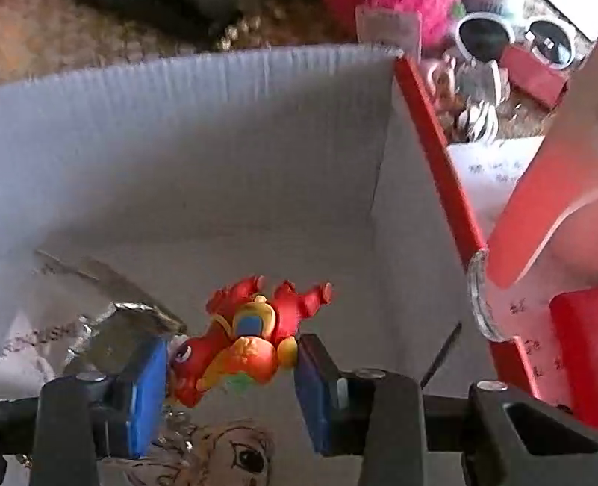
What's the z-distance of point (271, 396) from the camera? Answer in cm. 23.9 centimeters
What depth would a depth sensor at the camera report for point (425, 285)? Answer in cm. 20.5 centimeters
Tell me if point (248, 58) is farther away than point (313, 393). True or false? true
